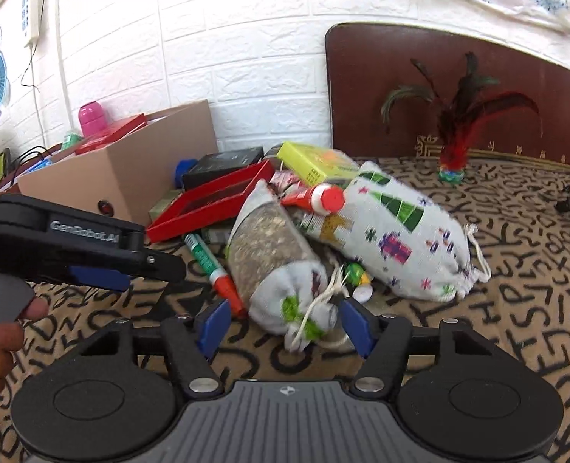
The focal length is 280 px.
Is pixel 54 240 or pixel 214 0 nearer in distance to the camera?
pixel 54 240

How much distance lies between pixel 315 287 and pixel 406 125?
0.414 metres

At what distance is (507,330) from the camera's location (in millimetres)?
154

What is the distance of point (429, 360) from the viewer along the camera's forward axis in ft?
0.489

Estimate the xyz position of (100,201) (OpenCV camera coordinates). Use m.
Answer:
(-0.226, -0.038, 0.291)

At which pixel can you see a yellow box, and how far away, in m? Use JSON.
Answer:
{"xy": [310, 160], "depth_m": 0.276}

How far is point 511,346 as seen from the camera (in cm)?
14.2

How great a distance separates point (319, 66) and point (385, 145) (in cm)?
18.8

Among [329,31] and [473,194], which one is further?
[329,31]

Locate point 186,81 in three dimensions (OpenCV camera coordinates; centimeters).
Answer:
(-19.8, -30.1, 48.5)

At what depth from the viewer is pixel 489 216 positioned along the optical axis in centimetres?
28.2

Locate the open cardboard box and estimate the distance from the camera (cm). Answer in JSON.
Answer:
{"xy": [128, 171], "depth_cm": 29.1}

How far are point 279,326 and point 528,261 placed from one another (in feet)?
0.841

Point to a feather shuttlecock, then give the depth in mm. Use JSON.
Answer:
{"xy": [453, 156], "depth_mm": 342}

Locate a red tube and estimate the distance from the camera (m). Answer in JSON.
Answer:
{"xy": [317, 198], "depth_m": 0.196}

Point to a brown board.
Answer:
(393, 84)

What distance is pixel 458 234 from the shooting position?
18.2cm

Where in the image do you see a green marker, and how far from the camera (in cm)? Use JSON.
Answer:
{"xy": [203, 258], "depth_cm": 25.4}

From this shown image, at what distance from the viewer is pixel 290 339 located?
0.525ft

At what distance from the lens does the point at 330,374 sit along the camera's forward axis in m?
0.160

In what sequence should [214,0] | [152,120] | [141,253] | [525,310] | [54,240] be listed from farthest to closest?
[152,120] → [214,0] → [525,310] → [141,253] → [54,240]

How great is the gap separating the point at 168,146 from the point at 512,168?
23.35 inches

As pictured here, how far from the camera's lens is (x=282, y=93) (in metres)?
0.480
